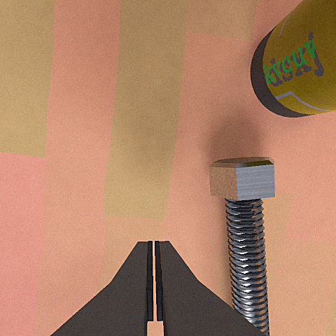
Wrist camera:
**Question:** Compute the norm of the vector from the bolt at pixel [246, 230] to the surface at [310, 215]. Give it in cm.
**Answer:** Around 5.6 cm

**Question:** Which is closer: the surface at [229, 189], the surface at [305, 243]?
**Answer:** The surface at [229, 189]

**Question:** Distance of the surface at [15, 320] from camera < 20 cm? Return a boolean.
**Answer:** True

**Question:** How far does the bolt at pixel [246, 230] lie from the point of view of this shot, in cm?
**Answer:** Around 11.9 cm

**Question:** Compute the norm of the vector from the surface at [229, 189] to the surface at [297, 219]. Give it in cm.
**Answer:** Around 6.5 cm

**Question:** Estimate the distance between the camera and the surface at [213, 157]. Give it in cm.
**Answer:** Around 13.7 cm

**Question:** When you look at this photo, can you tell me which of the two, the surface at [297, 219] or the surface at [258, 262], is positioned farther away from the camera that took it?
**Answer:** The surface at [297, 219]

